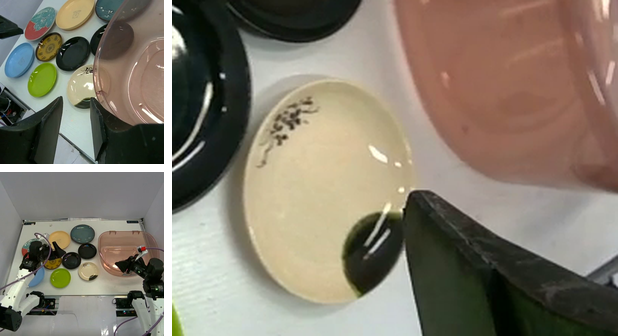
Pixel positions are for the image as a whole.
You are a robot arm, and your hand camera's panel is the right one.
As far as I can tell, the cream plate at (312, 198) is forty-one centimetres from the camera.
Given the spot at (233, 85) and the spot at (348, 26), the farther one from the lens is the spot at (348, 26).
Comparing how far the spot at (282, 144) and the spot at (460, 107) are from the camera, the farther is the spot at (460, 107).
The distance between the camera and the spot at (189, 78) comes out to thirty-three centimetres.
